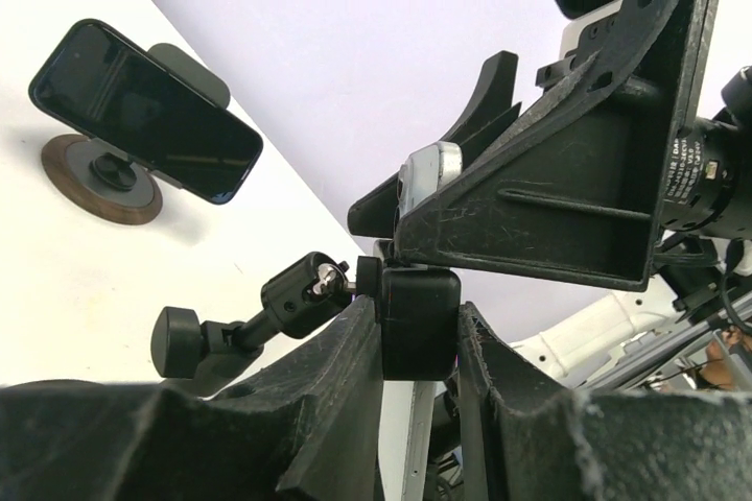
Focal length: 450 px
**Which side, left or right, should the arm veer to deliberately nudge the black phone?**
left

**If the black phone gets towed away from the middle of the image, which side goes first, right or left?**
left

